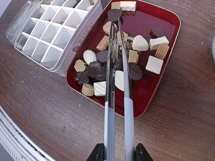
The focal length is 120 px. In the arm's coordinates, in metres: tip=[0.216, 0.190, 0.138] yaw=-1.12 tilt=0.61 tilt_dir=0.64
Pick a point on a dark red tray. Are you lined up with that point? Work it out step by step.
Dark red tray: pixel (144, 93)
Spot straight below the gripper: (119, 148)
Error right in the image ~ 0.031 m
Error up in the image ~ 0.058 m
Image right, in the arm's axes = (cos(yaw), sin(yaw)) = (cos(-1.12), sin(-1.12)) = (0.436, -0.900)
Image up, in the arm's axes = (-sin(yaw), cos(yaw)) = (0.900, 0.436)
Move = error right * image right + error up * image up = 0.031 * (0.436, -0.900) + 0.058 * (0.900, 0.436) = (0.066, -0.003) m
Target = tip + move = (0.216, 0.190) + (0.066, -0.003) = (0.282, 0.187) m
Distance to move = sqrt(0.066**2 + (-0.003)**2) = 0.066 m
Lined up (within 0.02 m)? 0.066 >= 0.02, so no
